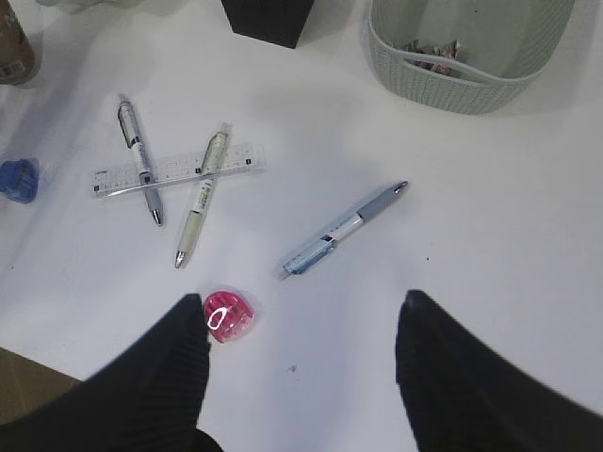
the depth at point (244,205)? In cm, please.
44.3 centimetres or so.
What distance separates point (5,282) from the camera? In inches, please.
It's about 17.7 inches away.
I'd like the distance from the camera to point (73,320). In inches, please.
Its depth is about 17.0 inches.
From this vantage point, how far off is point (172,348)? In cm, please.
9.1 centimetres.
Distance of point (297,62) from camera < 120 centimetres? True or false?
True
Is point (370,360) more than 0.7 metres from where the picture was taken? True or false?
False
